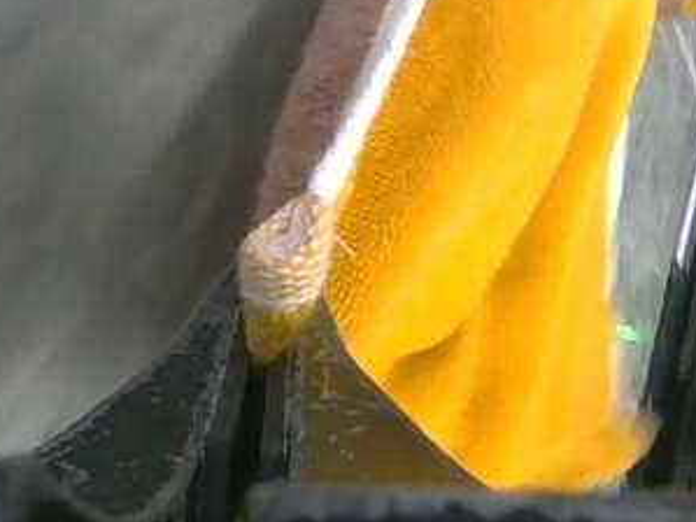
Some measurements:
Question: The point at (x=273, y=278): less than 20 cm from camera?
Answer: yes

Question: How far is the point at (x=224, y=415) away from the point at (x=185, y=408), in cm?
Answer: 0.4 cm

Question: From the camera, how far is the point at (x=185, y=408), in cm?
Answer: 9.5 cm

